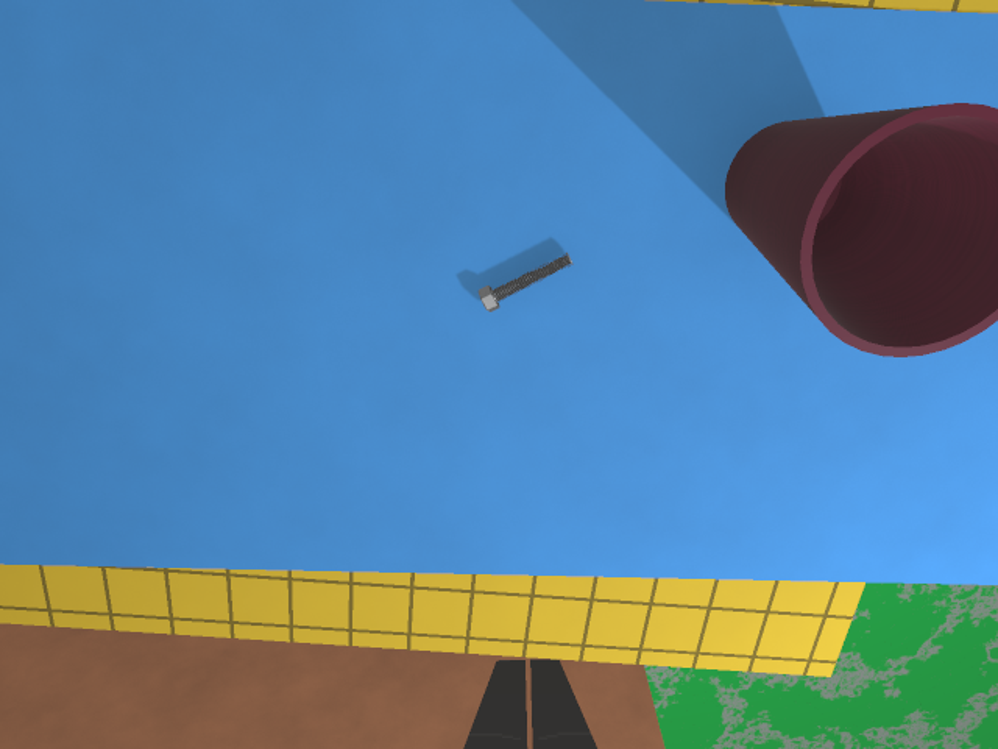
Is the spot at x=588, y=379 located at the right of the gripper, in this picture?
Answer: Yes.
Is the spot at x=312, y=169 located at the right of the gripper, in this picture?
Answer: No.
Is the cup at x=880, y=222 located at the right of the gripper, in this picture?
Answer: Yes.
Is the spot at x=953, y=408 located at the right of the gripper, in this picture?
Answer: Yes.
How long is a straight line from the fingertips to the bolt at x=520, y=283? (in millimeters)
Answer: 189 mm.
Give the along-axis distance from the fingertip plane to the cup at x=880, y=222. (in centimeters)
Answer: 16.4 cm.
